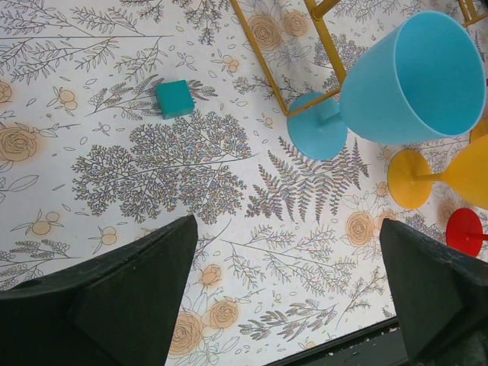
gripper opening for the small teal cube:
2.8 cm
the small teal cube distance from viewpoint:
27.5 cm
